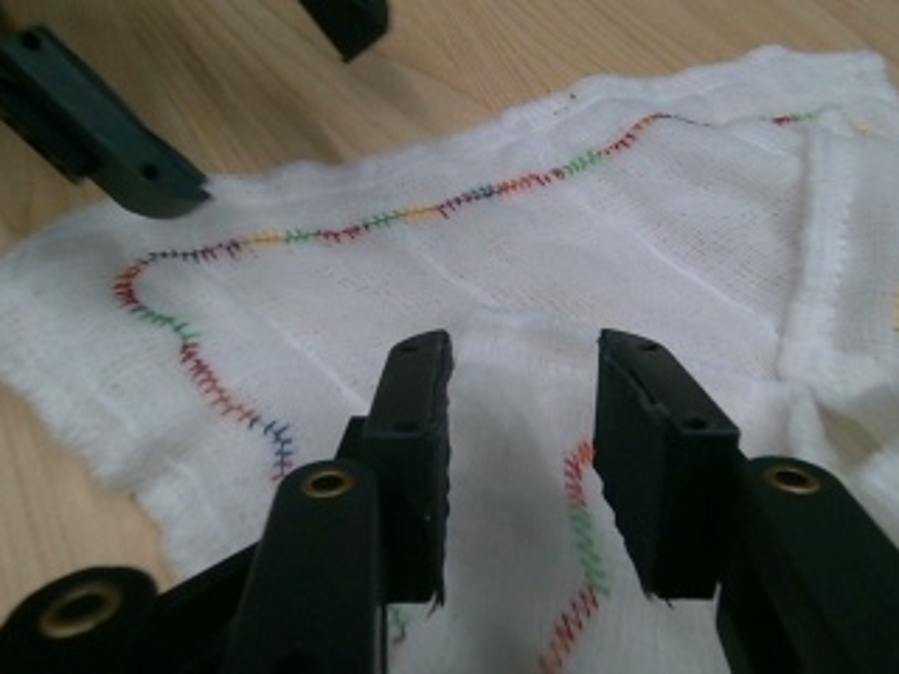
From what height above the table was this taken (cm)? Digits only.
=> 13.1
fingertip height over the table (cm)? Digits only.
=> 3.2
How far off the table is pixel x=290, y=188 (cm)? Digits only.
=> 0.0
